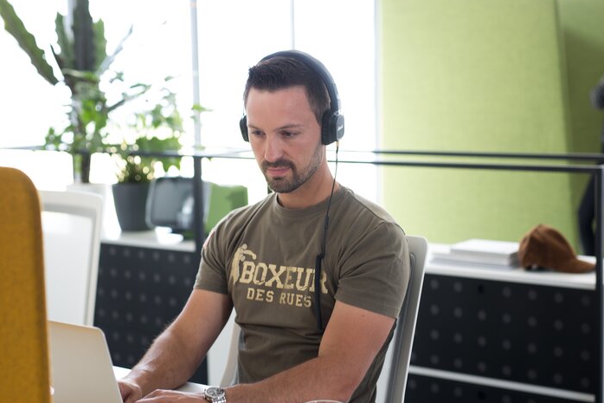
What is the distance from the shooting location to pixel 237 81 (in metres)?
6.35

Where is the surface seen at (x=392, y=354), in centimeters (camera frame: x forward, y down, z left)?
(174, 28, -17)

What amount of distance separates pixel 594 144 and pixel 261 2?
96.0 inches

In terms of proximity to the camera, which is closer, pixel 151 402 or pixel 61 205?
pixel 151 402

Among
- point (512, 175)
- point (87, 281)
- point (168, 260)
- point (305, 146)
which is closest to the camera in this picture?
point (305, 146)

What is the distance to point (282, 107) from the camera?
69.9 inches

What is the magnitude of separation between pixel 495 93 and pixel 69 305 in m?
3.31

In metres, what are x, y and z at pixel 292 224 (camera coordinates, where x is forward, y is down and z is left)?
(1.83, 0.04, 0.02)

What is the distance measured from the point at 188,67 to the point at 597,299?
3865 millimetres

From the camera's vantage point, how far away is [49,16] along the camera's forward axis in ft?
16.4

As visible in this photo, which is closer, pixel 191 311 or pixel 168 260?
pixel 191 311

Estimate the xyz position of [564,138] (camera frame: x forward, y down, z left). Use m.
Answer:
(4.91, -0.33, -1.36)

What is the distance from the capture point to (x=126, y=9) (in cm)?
543

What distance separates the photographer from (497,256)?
8.82ft

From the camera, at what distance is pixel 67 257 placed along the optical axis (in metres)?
2.33

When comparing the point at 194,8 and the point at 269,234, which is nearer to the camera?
the point at 269,234

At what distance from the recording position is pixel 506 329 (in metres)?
2.63

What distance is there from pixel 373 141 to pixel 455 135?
2.53m

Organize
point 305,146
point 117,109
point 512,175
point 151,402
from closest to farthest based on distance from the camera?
point 151,402 → point 305,146 → point 117,109 → point 512,175

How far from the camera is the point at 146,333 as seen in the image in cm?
333

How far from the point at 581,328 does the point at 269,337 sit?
3.50 ft

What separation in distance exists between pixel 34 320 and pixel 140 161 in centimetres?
275

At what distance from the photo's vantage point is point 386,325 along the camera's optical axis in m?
1.65
